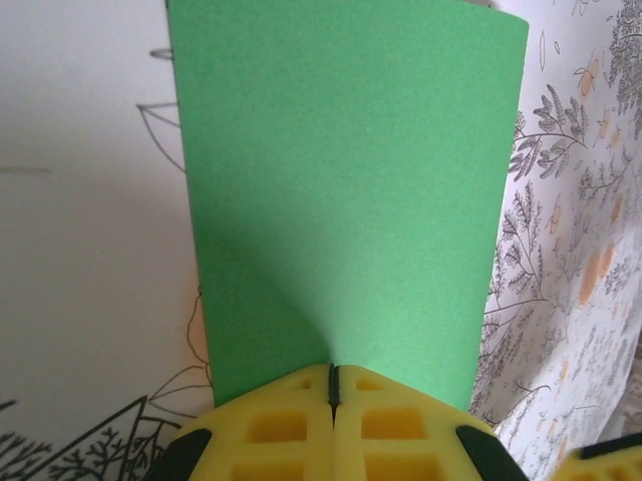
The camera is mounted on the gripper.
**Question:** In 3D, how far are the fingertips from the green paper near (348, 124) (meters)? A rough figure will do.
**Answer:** 0.06

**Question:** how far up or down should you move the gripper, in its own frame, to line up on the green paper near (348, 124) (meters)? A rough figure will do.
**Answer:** up 0.06

